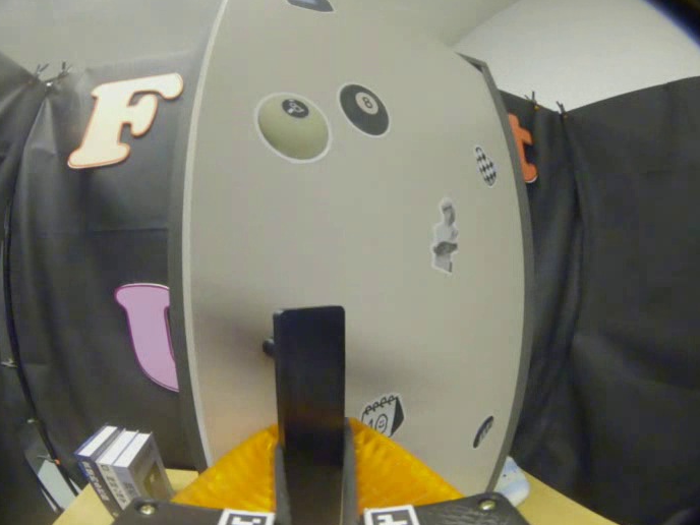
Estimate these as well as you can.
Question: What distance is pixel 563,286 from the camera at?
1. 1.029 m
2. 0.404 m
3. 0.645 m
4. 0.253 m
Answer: 3. 0.645 m

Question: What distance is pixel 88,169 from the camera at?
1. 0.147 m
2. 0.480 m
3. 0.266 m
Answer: 2. 0.480 m

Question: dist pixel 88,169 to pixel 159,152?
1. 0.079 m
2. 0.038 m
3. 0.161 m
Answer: 3. 0.161 m

